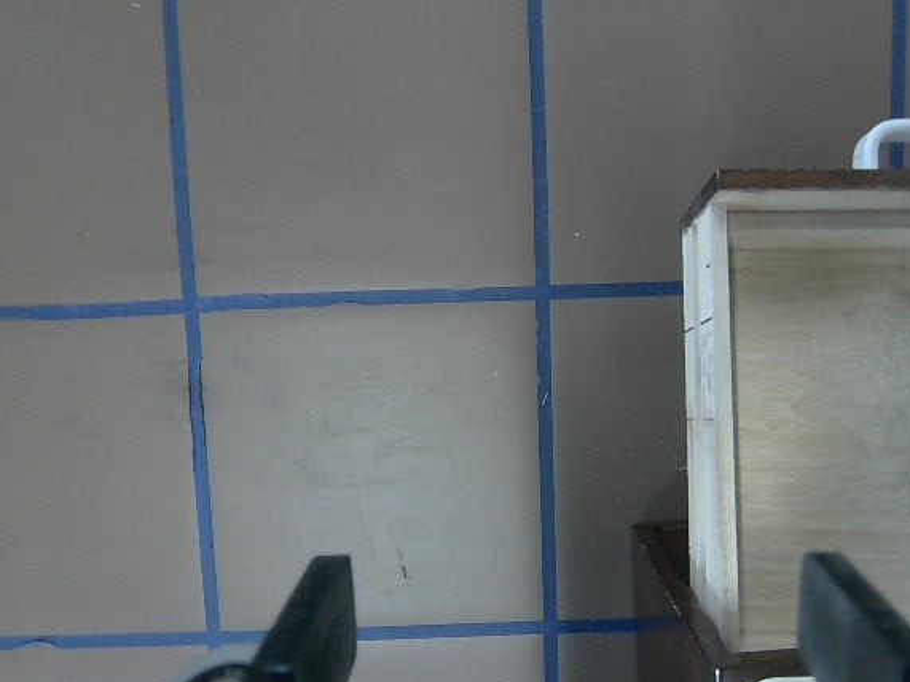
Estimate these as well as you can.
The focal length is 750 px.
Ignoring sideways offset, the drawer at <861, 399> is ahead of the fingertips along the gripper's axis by 0.246 meters.
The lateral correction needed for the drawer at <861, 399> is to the right.
